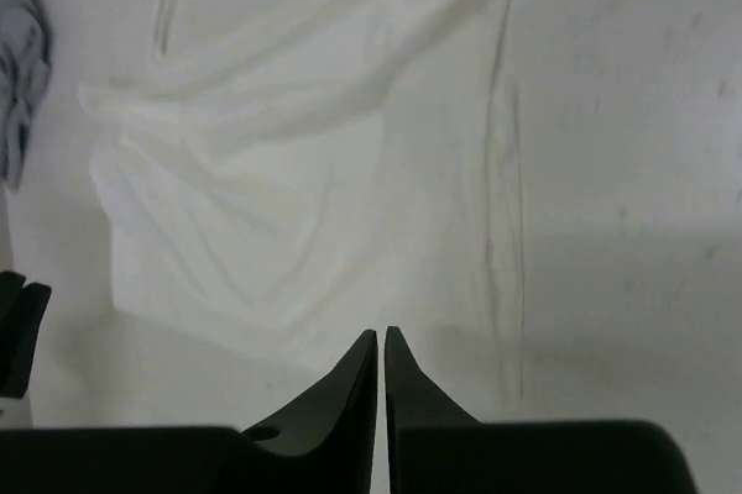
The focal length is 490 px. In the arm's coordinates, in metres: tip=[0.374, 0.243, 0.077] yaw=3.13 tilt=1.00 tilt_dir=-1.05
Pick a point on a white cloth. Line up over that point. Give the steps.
White cloth: pixel (298, 172)
Spot straight below the gripper: (475, 316)
Offset right in the image ≈ -0.099 m
Offset up in the image ≈ 0.068 m
Image right, in the arm's axes = (cos(yaw), sin(yaw)) = (cos(3.13), sin(3.13)) = (-1.000, 0.012)
Image up, in the arm's axes = (-sin(yaw), cos(yaw)) = (-0.012, -1.000)
Move = offset right × image right + offset up × image up = -0.099 × (-1.000, 0.012) + 0.068 × (-0.012, -1.000) = (0.098, -0.069) m
Goal = tip + move = (0.374, 0.243) + (0.098, -0.069) = (0.472, 0.174) m
Length of the move = √(0.098² + (-0.069)²) = 0.120 m
Lined up before the move (within 0.02 m)? 0.120 ≥ 0.02, so no
